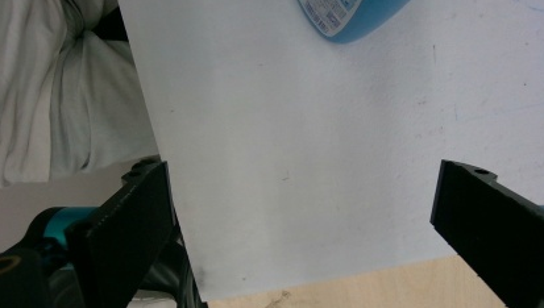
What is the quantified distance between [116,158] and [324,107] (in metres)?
0.28

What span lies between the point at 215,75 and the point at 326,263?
0.628 ft

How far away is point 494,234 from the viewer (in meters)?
0.07

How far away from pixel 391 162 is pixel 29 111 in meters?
0.38

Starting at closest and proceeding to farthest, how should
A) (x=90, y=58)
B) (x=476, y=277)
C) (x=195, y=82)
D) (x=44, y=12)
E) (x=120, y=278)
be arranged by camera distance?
(x=120, y=278)
(x=195, y=82)
(x=476, y=277)
(x=44, y=12)
(x=90, y=58)

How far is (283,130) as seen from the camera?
0.24m

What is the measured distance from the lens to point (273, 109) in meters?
0.24

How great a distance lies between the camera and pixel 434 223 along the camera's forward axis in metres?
0.10

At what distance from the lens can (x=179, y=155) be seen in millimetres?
241

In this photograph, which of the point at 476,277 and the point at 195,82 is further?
the point at 476,277

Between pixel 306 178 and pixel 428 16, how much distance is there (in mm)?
163

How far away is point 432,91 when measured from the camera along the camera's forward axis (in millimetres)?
237

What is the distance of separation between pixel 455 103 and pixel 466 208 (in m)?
0.19

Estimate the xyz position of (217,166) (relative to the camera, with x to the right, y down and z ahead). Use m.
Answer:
(-0.046, 0.011, 0.243)

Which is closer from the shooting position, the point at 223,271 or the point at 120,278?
the point at 120,278

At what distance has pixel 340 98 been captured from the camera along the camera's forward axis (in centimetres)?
23.6

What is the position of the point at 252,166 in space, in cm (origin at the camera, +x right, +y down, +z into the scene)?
(-1.7, 1.1, 24.4)

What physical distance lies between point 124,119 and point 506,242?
363 mm

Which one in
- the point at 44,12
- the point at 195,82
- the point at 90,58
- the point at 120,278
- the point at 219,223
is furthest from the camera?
the point at 90,58

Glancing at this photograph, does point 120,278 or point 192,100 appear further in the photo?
point 192,100

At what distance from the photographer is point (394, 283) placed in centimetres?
28.3

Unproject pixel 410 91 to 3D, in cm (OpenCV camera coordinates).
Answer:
(11.4, -5.2, 23.6)

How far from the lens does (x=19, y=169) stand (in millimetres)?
339
